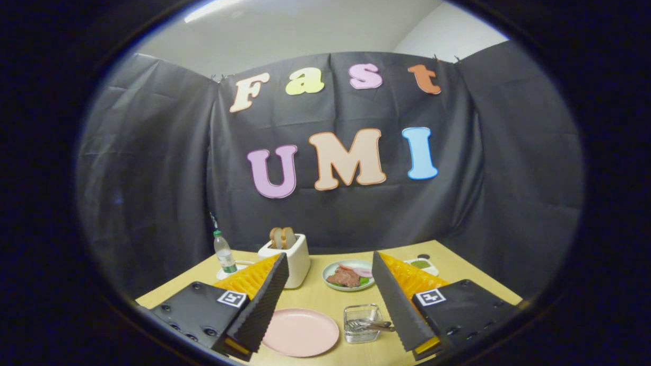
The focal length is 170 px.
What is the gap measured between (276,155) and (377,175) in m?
0.515

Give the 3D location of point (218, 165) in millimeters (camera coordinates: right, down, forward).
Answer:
(-653, -124, 915)

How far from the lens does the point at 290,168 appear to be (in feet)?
2.794

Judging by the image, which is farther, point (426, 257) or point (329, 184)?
point (329, 184)

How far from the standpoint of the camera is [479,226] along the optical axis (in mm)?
620

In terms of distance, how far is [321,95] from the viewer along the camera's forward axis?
81.9 centimetres

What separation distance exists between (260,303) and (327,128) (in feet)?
2.778

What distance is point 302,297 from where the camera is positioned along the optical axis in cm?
43.5

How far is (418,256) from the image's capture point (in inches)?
22.71

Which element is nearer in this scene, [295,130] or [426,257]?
[426,257]

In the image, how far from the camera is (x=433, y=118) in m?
0.730

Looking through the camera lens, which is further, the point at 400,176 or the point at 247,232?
the point at 247,232

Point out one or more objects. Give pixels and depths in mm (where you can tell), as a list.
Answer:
- pink plate [300,332]
- wire cutlery holder [362,323]
- table [315,296]: 436 mm

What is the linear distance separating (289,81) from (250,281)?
109.4 cm

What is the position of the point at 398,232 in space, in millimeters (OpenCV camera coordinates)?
(363, 283, 779)

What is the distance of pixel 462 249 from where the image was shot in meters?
0.655

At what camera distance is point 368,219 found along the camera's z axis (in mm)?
805

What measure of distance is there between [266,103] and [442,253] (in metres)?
1.242
